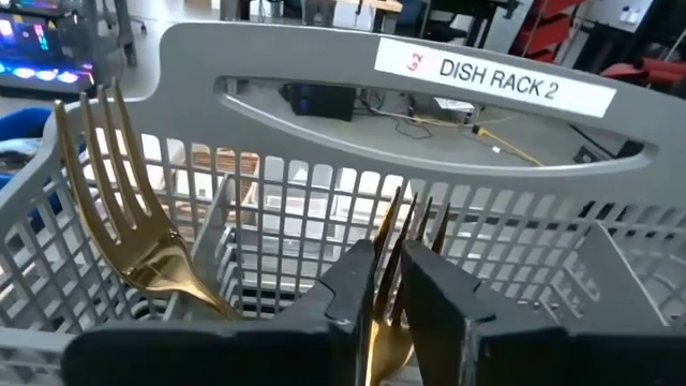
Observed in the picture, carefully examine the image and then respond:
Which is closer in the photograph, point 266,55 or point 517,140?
point 266,55

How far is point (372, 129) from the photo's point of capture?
8.870 feet

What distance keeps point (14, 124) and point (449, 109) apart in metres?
3.078

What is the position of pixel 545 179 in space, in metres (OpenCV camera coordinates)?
(0.093, -0.008, 0.162)

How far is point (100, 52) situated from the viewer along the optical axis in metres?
2.447

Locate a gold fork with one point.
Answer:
(390,349)

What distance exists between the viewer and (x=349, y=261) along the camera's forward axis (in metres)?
0.088

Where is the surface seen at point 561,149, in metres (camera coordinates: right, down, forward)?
(1.849, -0.408, 2.959)

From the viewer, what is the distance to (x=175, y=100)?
5.73 inches

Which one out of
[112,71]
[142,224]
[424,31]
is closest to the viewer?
[142,224]

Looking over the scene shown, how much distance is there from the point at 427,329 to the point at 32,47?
3031mm

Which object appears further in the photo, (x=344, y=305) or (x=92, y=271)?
(x=92, y=271)

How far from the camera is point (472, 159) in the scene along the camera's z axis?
256.7 cm

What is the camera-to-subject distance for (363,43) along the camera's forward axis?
133 mm

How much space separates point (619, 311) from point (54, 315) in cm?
26.0

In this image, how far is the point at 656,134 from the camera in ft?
0.497

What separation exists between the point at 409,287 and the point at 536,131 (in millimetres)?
3658

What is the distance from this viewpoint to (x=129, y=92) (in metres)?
2.489
